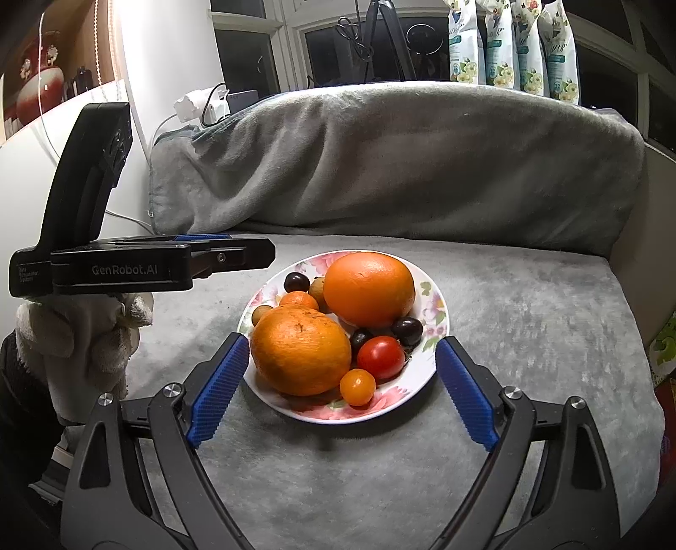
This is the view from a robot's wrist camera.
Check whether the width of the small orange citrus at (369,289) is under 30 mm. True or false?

false

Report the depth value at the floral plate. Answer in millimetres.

approx. 158 mm

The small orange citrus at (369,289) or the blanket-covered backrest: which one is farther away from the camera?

the blanket-covered backrest

